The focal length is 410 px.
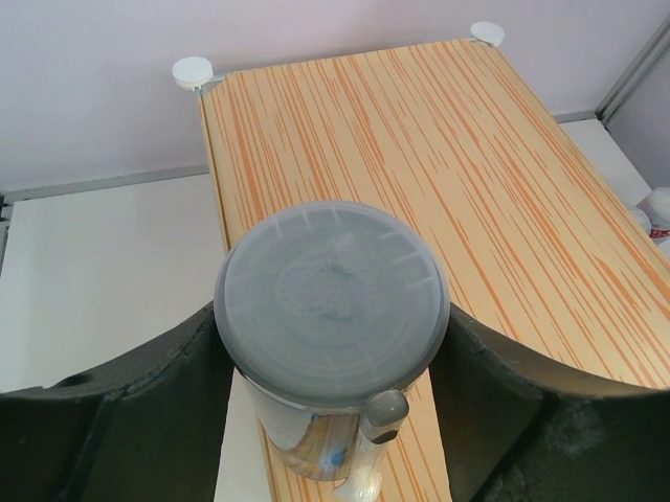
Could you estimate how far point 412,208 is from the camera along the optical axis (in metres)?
0.32

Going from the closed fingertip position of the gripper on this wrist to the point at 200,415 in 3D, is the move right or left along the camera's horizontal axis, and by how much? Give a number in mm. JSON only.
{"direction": "left", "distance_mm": 32}

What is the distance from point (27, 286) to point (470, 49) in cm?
66.8

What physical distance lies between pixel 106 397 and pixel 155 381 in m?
0.02

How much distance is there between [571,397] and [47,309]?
689 millimetres

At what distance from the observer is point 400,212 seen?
1.025ft

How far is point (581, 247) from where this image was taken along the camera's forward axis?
0.30m

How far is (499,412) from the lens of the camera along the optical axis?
0.08m

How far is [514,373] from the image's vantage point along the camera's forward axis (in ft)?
0.25

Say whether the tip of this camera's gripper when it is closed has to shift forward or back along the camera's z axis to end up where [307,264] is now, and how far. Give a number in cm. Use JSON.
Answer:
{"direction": "back", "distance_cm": 3.5}

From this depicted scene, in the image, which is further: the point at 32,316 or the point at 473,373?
the point at 32,316

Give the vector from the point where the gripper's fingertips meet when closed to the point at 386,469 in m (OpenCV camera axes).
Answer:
(0.029, 0.101, 0.074)

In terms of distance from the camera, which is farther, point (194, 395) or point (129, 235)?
point (129, 235)

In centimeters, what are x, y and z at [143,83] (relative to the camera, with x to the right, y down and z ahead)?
(-27.4, -23.8, 56.9)

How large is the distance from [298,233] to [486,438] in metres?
0.07

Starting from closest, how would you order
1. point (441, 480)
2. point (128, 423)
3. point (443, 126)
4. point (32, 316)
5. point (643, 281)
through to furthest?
point (128, 423), point (441, 480), point (643, 281), point (443, 126), point (32, 316)

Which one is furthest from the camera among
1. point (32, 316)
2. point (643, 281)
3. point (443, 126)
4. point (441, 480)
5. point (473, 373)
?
point (32, 316)

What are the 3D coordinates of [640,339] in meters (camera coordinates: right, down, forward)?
(0.198, 0.058, 0.264)

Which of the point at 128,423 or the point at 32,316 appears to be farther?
the point at 32,316

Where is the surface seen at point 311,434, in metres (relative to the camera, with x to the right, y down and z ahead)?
(-0.008, 0.058, 0.128)

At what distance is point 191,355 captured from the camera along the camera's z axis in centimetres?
9.4

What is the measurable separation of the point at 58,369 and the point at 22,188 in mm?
339

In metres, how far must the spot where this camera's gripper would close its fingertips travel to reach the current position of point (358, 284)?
0.04

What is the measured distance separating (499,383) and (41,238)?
745mm

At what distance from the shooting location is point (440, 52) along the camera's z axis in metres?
0.41

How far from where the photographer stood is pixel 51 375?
0.53 metres

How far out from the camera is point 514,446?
0.233 feet
